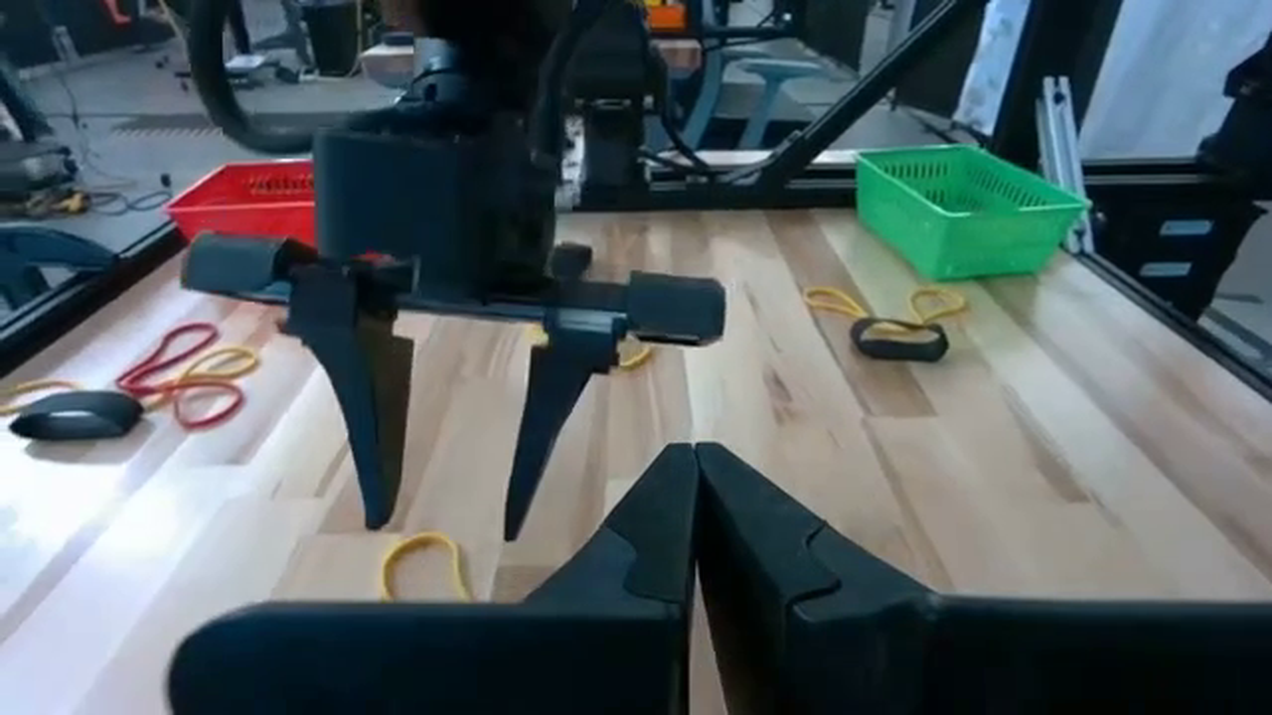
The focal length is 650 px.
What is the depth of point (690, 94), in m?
2.009
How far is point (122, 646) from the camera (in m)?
0.235
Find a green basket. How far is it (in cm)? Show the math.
Position in the image: (974, 217)
Edge pixels: (859, 212), (1082, 212)
Apparent span = 1082 - 859 = 223 px
Physical span ≈ 16.0 cm
Depth = focal length × physical span / apparent span = 650 × 16.0 / 223 = 46.6 cm
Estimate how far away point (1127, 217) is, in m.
0.591
